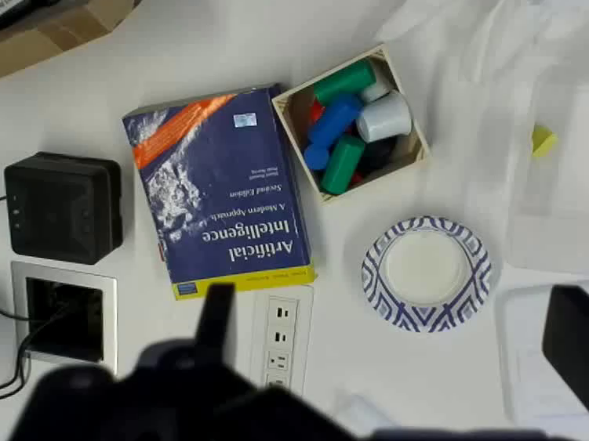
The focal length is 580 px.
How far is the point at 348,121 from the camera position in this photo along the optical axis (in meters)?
0.605

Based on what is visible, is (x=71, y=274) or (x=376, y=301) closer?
(x=376, y=301)

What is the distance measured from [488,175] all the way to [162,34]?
41.9 centimetres

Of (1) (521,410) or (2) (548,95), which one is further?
(1) (521,410)

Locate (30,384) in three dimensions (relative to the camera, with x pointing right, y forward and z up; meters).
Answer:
(-0.418, 0.893, -0.260)

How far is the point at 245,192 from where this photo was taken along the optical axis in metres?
0.676

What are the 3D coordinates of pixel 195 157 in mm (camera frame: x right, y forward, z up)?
(-116, 672, 73)

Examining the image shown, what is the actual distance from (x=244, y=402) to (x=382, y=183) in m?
0.616

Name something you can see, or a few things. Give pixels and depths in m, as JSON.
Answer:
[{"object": "power strip", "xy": [279, 341], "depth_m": 0.781}, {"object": "blue book", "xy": [224, 190], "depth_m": 0.679}]

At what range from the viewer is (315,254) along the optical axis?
736 millimetres

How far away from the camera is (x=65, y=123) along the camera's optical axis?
742mm

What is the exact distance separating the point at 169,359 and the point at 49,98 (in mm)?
710

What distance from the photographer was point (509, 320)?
28.83 inches

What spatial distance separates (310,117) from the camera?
64.8 centimetres

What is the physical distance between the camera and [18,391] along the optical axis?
902 millimetres

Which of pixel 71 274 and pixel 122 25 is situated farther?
pixel 71 274

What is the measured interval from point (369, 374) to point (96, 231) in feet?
1.350

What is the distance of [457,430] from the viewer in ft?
2.609
